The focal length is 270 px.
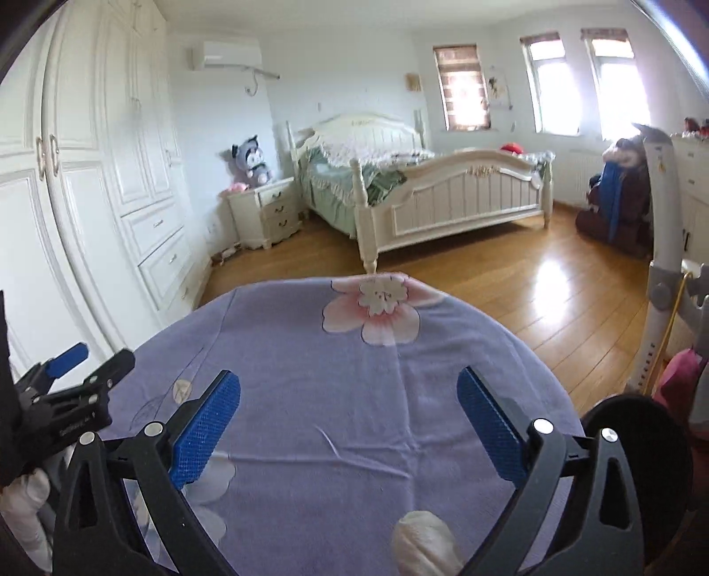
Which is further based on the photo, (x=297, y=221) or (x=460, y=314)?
(x=297, y=221)

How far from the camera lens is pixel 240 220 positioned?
2504 mm

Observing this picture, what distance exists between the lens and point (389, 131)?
3117 millimetres

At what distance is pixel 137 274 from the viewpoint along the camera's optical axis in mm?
908

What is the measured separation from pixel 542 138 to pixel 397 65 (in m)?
2.179

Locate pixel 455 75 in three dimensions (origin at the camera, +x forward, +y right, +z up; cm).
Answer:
(267.1, 152.6, 312.0)

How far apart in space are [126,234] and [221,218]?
67.64 inches

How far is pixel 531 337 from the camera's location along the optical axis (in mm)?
938

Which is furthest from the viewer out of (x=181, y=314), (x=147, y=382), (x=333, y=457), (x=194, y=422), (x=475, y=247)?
(x=475, y=247)

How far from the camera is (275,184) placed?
8.069 feet

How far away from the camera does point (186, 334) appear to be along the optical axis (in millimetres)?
344

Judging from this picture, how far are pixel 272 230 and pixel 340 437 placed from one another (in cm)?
256.7

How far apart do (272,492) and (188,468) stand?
0.417ft

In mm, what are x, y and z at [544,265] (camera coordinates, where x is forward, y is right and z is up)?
(1417, 1272, 202)

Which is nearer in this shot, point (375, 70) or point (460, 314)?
point (460, 314)

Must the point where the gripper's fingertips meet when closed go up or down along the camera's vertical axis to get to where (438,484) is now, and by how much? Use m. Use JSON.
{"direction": "down", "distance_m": 0.089}

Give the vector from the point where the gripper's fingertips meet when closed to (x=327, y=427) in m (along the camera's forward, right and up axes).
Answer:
(0.073, -0.018, -0.069)

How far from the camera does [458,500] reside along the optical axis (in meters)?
0.128

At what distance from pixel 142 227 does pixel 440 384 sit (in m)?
1.401

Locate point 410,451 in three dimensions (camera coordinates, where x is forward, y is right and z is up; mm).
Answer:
(171, 45, -112)

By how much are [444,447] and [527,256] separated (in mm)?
1849

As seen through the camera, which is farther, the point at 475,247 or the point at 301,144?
the point at 301,144

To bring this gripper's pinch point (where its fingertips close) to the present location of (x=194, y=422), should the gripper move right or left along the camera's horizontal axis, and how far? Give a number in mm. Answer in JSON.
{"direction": "left", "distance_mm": 51}

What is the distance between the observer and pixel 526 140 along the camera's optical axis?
2480mm

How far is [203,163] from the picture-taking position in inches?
84.49

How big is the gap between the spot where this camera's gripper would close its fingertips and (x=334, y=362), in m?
0.142

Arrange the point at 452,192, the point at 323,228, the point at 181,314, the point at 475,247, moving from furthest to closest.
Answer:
1. the point at 323,228
2. the point at 475,247
3. the point at 452,192
4. the point at 181,314
